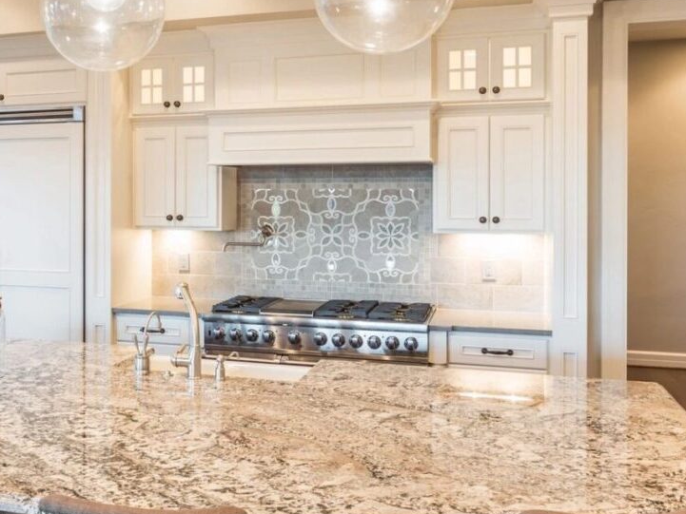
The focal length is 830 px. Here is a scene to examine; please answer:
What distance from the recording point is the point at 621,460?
2019mm

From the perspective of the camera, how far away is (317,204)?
16.6 feet

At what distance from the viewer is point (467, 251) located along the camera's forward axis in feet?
16.0

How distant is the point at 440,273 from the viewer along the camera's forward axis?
4.94 meters

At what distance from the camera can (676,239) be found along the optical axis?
7.75 m

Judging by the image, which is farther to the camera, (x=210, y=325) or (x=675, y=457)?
(x=210, y=325)

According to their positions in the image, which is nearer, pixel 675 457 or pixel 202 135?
pixel 675 457

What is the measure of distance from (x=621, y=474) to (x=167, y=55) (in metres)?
3.59

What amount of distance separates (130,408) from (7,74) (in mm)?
3223

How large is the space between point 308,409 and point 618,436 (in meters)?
0.76

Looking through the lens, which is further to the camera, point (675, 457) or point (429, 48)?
point (429, 48)

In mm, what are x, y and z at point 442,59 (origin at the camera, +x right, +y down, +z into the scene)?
(502, -1037, 4437)

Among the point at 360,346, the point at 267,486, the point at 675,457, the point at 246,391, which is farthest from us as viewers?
the point at 360,346

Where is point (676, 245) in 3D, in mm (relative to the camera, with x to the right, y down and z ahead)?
(2756, -126, 7752)

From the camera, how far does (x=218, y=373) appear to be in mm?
2668

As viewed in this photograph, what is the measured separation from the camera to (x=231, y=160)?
4633 millimetres

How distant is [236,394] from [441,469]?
807 millimetres

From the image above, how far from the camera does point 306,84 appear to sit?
4.52 m

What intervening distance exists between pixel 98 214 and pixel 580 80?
262 cm

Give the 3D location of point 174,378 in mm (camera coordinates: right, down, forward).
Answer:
(-553, 397, 2691)

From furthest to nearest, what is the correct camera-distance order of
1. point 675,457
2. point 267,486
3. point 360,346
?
1. point 360,346
2. point 675,457
3. point 267,486

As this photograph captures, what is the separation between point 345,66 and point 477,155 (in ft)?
2.70

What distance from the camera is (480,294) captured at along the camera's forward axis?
488 centimetres
